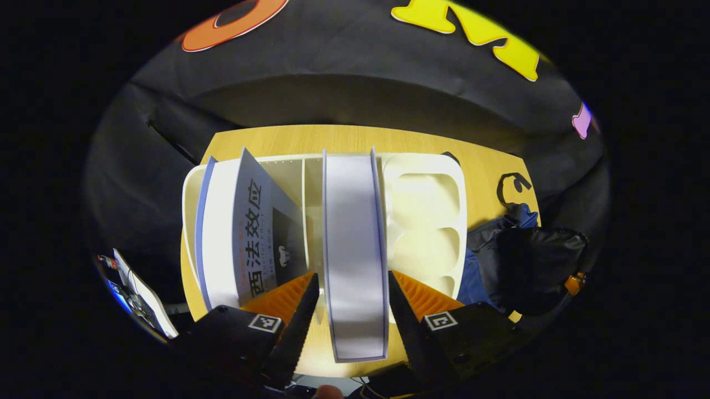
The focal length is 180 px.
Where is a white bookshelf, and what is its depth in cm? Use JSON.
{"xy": [427, 221], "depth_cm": 17.1}
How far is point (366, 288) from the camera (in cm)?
9.4
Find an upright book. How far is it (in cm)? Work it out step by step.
Location: (355, 249)
Endpoints: (324, 256), (385, 254)
Span in pixels = √((385 − 324)² + (256 − 254)²) = 61 px
Actual span ≈ 3.6 cm
Depth = focal length × actual span ÷ span in pixels = 180 × 3.6 ÷ 61 = 10.6 cm
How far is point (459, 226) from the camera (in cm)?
17.6
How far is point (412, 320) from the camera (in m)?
0.074
